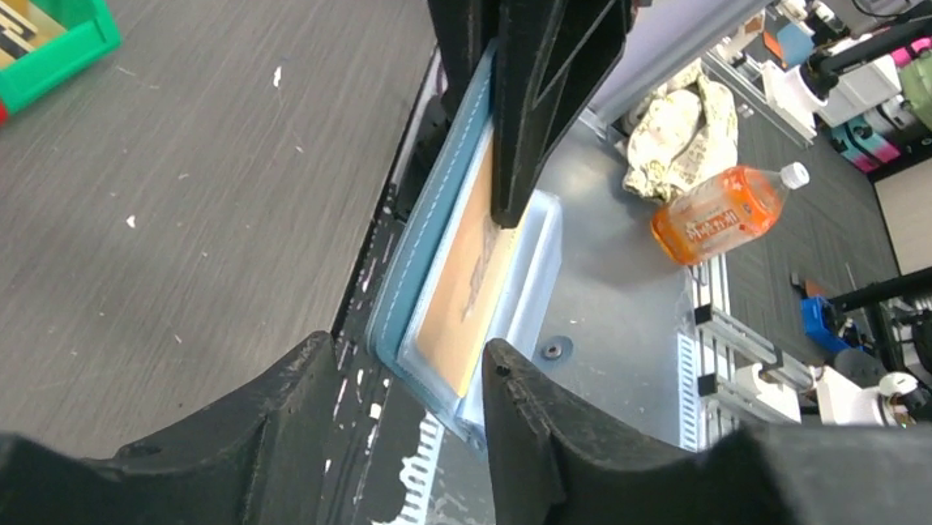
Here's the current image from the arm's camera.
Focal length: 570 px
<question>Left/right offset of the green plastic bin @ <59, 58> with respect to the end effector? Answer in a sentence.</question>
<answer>The lateral offset of the green plastic bin @ <59, 58> from the gripper fingertips is 0.277 meters left.</answer>
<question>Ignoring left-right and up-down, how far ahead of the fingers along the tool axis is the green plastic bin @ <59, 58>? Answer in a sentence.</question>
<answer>The gripper's remaining advance to be level with the green plastic bin @ <59, 58> is 0.332 meters.</answer>
